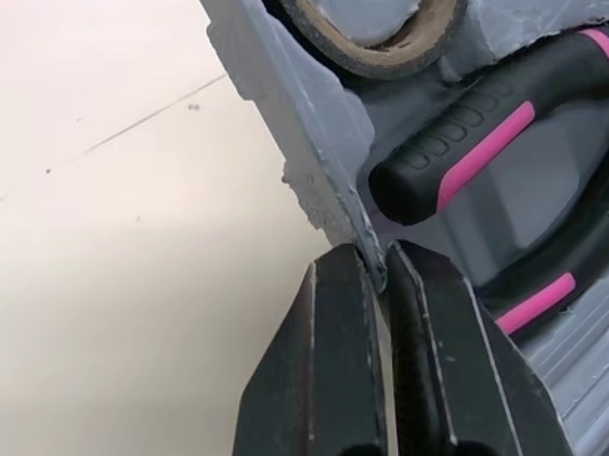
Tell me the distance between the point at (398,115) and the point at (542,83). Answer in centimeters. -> ~2.8 centimetres
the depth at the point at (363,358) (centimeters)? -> ~6.4 centimetres
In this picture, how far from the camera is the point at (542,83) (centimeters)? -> ~10.9 centimetres
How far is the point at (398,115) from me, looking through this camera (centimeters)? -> ~11.0 centimetres
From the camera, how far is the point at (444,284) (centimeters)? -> ~7.4 centimetres
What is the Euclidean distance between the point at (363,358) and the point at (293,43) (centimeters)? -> ~5.1 centimetres
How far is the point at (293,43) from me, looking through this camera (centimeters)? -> ~9.1 centimetres
